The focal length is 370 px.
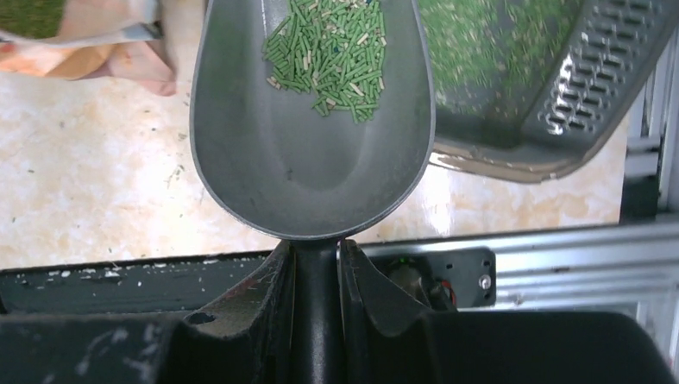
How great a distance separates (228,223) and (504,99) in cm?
32.1

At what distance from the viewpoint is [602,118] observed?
30.2cm

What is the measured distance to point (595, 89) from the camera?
11.67 inches

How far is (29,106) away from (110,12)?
20.8cm

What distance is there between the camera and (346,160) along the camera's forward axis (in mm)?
145

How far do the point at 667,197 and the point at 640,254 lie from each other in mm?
70

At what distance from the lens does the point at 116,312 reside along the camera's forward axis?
0.459m

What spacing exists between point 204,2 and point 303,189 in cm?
31.0

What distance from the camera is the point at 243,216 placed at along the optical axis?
12.3 cm

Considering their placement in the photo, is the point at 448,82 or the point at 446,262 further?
the point at 446,262

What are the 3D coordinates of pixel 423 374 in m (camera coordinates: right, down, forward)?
(0.007, 0.016, 0.032)

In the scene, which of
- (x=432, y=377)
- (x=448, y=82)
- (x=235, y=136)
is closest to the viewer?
(x=432, y=377)

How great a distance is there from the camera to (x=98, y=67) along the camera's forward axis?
347 millimetres

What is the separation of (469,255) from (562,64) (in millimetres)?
209

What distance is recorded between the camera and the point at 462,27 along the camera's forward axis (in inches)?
13.85

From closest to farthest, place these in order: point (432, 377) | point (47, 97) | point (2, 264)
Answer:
point (432, 377) < point (47, 97) < point (2, 264)

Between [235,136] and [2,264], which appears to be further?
[2,264]

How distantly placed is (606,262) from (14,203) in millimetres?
684

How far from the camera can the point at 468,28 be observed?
1.155ft

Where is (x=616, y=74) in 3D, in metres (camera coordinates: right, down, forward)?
(0.215, -0.091, 0.291)

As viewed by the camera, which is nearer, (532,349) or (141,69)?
(532,349)

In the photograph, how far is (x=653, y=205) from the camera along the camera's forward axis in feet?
1.355

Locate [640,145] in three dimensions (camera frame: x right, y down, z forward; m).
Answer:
(0.320, -0.050, 0.399)
